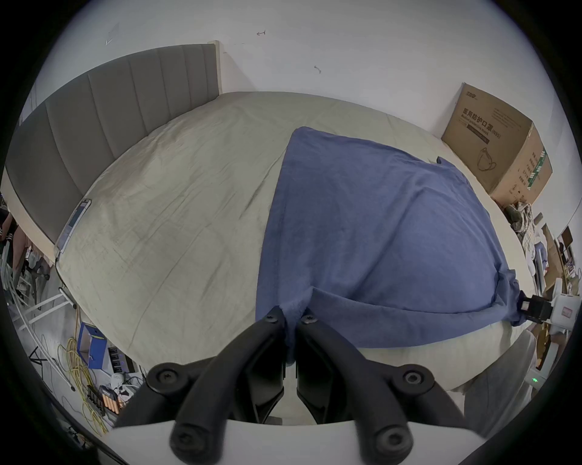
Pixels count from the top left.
What's the range from the camera to point (x=215, y=335), in centimetres?
approximately 13.4 centimetres
How far into the scene is point (x=284, y=120), counting from the camera, in centimetres?
approximately 43.5 centimetres
Compare the depth of point (x=330, y=99) and point (x=378, y=343); which is closer to the camera?
point (x=378, y=343)
Please compare point (x=223, y=293) and point (x=207, y=169) and say which is nearer to the camera.
point (x=223, y=293)
For this image, is point (x=399, y=140) less than 90 centimetres away from the camera? (yes/no)
yes
dist point (x=215, y=335) to point (x=330, y=99), in centimetres?
approximately 105.7 centimetres
